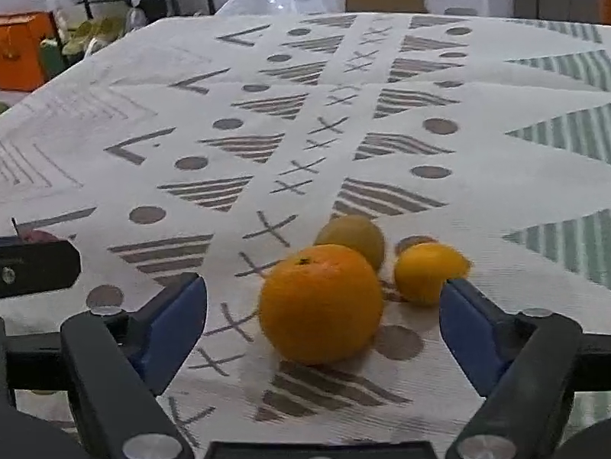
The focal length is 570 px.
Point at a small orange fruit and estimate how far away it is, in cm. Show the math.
Location: (319, 304)
Edges: (262, 327), (379, 283)
Size in pixels = sqrt((379 - 262)**2 + (327 - 283)**2) = 125 px
True size ~ 4.3 cm
Depth = focal length * true size / size in pixels = 570 * 4.3 / 125 = 19.6 cm
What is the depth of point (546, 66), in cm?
34.7
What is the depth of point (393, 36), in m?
0.427
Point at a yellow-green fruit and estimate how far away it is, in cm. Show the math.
Location: (362, 235)
Edges: (326, 224), (385, 250)
Size in pixels = sqrt((385 - 326)**2 + (250 - 224)**2) = 64 px
True size ~ 2.5 cm
Depth = focal length * true size / size in pixels = 570 * 2.5 / 64 = 22.3 cm
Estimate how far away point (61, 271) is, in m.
0.192
